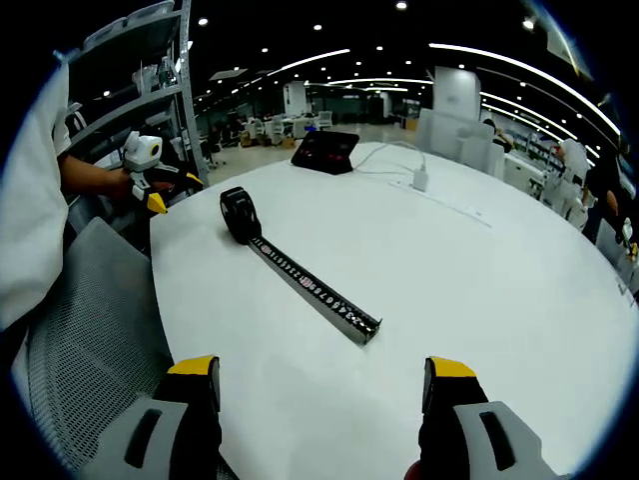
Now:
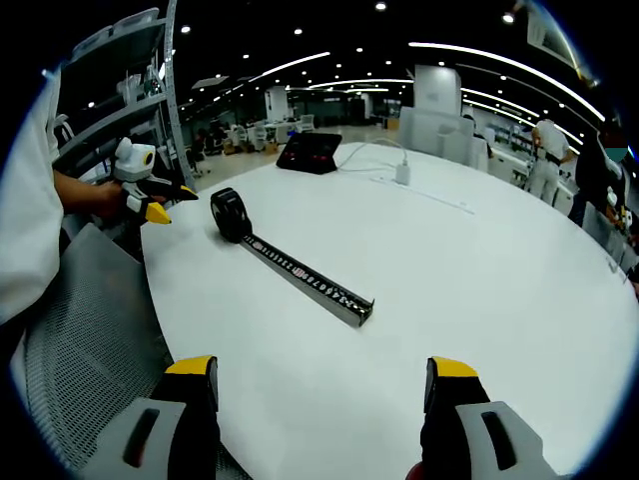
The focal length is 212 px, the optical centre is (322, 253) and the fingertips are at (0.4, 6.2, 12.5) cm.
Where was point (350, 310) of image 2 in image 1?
[356, 328]
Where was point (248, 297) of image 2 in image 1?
[252, 303]
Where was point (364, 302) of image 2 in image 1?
[371, 320]
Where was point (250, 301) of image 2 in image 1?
[254, 308]
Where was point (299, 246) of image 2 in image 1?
[308, 252]
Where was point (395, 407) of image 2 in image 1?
[395, 420]
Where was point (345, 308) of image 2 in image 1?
[351, 325]
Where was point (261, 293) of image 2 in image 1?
[266, 300]
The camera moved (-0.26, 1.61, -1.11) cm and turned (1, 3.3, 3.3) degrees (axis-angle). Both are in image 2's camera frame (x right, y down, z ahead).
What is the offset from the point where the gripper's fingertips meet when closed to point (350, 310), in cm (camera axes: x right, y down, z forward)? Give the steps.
In image 1: (356, 328)
Lens distortion: too large to triangulate
Depth ~ 21.2 cm
Right of the camera ~ 3.0 cm
Down from the camera ~ 5.9 cm
Offset = (right, down, depth) - fingertips = (3.0, 5.9, 21.2) - (0.4, 6.2, 12.5) = (2.6, -0.3, 8.7) cm
Is that point where the fingertips would close? no
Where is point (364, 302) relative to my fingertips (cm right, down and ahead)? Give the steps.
In image 1: (371, 320)
Lens distortion: small
With the camera's turn undone = (371, 320) rotated by (-1, -3.3, -3.3) degrees = (362, 321)
Disparity in y = 321 - 302 = 19 px
Pixels from centre = 321 - 253 = 68 px
Depth = (focal length * move down - pixels from centre * move ahead) / disparity = (212 * 1.61 - 68 * (-1.11)) / 19 = (341.32 - (-75.48)) / 19 = 416.8 / 19 = 21.9 cm
Right of the camera ~ 4.5 cm
Down from the camera ~ 5.2 cm
Offset = (right, down, depth) - fingertips = (4.5, 5.2, 21.9) - (0.4, 6.2, 12.5) = (4.1, -1.0, 9.4) cm
Is that point where the fingertips would close? no
